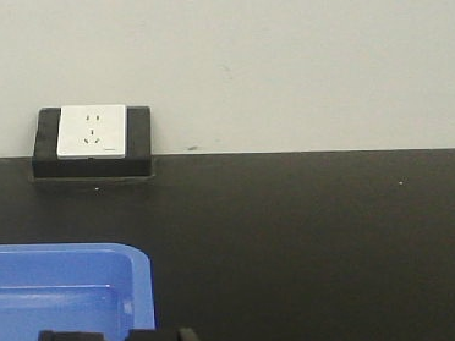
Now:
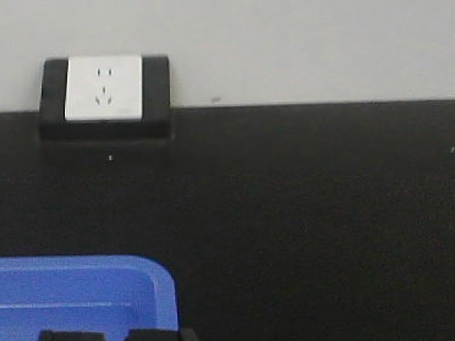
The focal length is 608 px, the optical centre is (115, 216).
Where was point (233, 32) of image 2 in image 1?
[205, 88]
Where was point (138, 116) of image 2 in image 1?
[122, 154]
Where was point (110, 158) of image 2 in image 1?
[97, 189]
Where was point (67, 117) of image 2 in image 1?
[59, 154]
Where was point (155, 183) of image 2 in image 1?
[137, 206]
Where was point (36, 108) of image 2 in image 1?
[30, 153]
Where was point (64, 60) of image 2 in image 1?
[57, 109]
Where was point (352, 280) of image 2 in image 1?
[309, 271]
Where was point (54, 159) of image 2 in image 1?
[46, 189]
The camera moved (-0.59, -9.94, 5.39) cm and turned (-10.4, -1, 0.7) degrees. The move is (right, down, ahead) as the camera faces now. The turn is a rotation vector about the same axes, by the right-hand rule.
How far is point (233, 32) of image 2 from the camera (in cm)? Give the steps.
Same point in image 1: (205, 88)
Lens distortion: small
Corrected for the turn = (205, 88) rotated by (10.4, 1, -0.7) degrees = (219, -35)
Parallax in y = -35 - 32 = -67 px
Pixels from centre = -35 - 216 = -251 px
Depth = (focal length · move down - pixels from centre · move ahead) / parallax = (608 · (-9.94) - (-251) · 5.39) / (-67) = (-6043.52 - (-1352.89)) / (-67) = -4690.63 / (-67) = 70.0 cm
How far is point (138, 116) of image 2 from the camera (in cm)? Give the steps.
Same point in image 1: (122, 154)
Lens distortion: small
Corrected for the turn = (122, 154) rotated by (10.4, 1, -0.7) degrees = (132, 39)
Parallax in y = 39 - 116 = -77 px
Pixels from centre = 39 - 216 = -177 px
Depth = (focal length · move down - pixels from centre · move ahead) / parallax = (608 · (-9.94) - (-177) · 5.39) / (-77) = (-6043.52 - (-954.03)) / (-77) = -5089.49 / (-77) = 66.1 cm
